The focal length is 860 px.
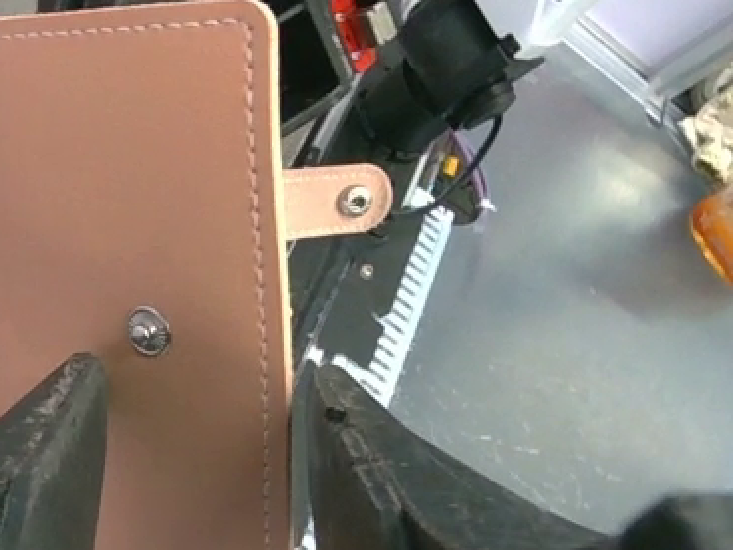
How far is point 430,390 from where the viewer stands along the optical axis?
0.61m

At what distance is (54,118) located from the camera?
0.473 feet

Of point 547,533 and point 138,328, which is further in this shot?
point 138,328

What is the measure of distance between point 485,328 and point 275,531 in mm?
530

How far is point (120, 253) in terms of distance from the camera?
0.15 m

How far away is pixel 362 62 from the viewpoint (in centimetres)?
20.8

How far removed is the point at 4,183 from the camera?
0.15 meters

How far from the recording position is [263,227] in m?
0.14

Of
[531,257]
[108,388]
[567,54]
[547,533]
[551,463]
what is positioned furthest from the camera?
[567,54]

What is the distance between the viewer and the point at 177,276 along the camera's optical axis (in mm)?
144

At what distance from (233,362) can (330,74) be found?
84mm

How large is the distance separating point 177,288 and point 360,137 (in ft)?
1.74

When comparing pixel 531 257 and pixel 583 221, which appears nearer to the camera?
pixel 531 257

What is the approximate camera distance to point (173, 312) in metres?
0.14

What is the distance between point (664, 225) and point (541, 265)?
0.596 feet

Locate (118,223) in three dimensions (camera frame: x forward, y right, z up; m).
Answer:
(0.145, -0.043, 0.009)

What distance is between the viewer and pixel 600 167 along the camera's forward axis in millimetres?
836

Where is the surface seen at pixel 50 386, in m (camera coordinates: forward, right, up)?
(0.120, -0.046, -0.016)

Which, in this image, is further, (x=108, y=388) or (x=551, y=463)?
(x=551, y=463)

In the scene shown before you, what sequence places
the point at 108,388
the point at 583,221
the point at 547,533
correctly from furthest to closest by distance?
1. the point at 583,221
2. the point at 108,388
3. the point at 547,533

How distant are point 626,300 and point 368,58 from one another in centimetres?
61.2

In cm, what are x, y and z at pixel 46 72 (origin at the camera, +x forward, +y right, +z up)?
(14.3, -5.6, 3.5)

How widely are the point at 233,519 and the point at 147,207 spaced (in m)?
0.06
